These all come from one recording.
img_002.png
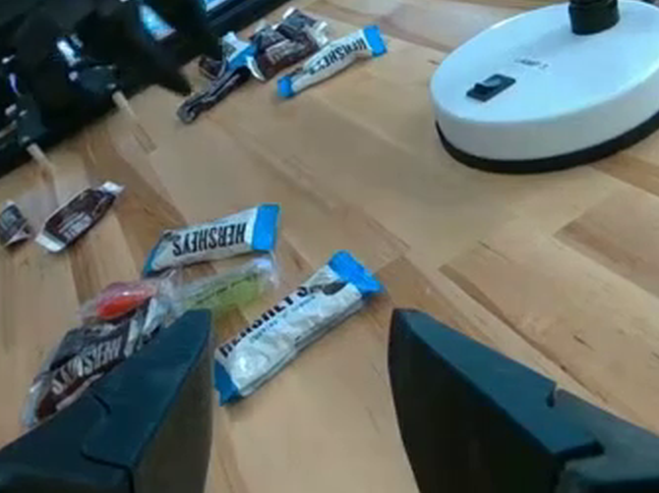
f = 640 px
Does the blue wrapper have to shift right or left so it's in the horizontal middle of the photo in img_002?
right
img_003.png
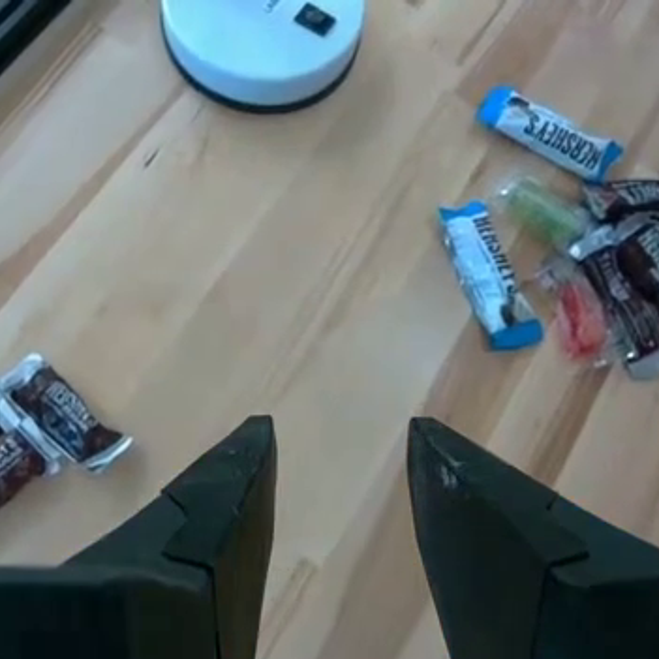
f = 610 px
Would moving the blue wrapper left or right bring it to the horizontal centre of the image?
left
